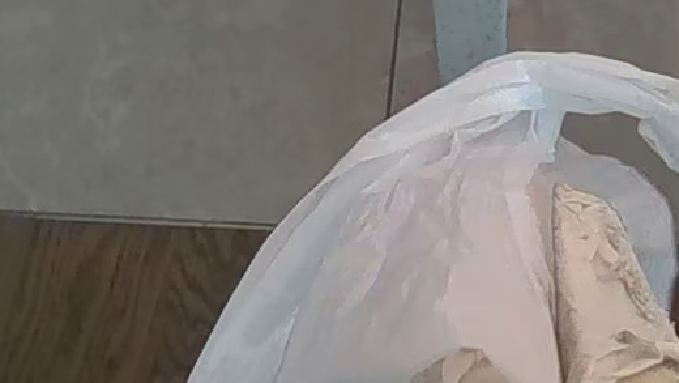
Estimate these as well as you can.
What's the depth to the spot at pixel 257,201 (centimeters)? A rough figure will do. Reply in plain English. The camera sees the spot at pixel 257,201 at a depth of 75 centimeters.
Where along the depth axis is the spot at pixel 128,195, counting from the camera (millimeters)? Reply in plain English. The spot at pixel 128,195 is at a depth of 767 millimeters.
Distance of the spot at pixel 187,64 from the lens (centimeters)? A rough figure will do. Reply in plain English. Seen from the camera, the spot at pixel 187,64 lies at a depth of 82 centimeters.
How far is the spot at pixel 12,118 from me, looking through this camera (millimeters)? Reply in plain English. The range from the camera to the spot at pixel 12,118 is 819 millimeters.
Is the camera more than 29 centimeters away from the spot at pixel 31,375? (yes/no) yes
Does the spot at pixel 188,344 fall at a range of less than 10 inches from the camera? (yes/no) no
